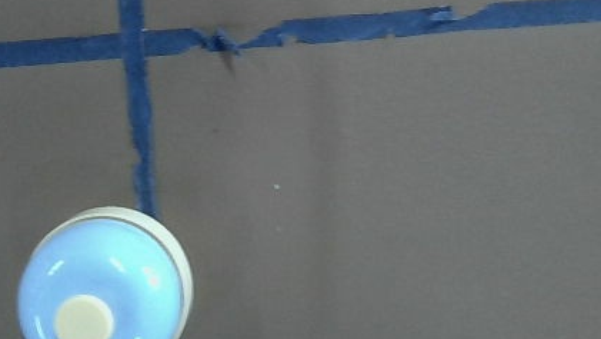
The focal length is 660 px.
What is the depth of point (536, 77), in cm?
25.3
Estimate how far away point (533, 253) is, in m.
0.256
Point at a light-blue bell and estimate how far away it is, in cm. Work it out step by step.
Location: (103, 298)
Endpoints: (30, 261), (182, 331)
Size in the image = sqrt((182 - 30)**2 + (331 - 261)**2) = 167 px
True size ~ 6.0 cm
Depth = focal length * true size / size in the image = 660 * 6.0 / 167 = 23.7 cm
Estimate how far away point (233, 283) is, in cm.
26.2
